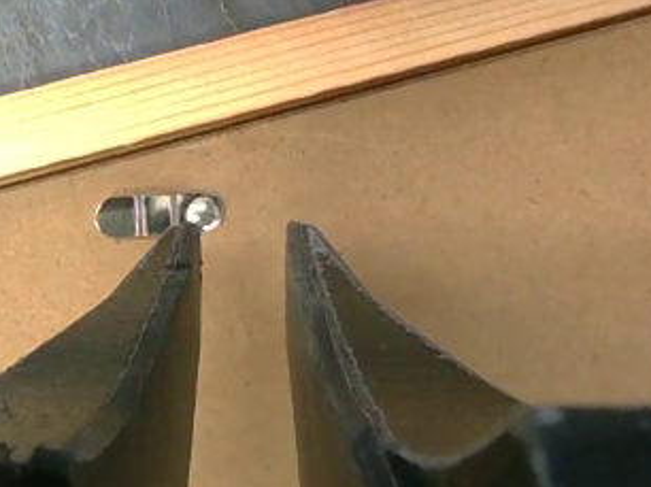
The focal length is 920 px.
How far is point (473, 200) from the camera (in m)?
0.178
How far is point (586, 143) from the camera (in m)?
0.179
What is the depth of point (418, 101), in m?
0.178
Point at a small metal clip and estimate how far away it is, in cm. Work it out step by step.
Position in the image: (143, 213)
Edges: (96, 214), (222, 214)
Apparent size = 222 - 96 = 126 px
Actual size: about 2.4 cm
Depth = focal length * actual size / apparent size = 920 * 2.4 / 126 = 17.5 cm
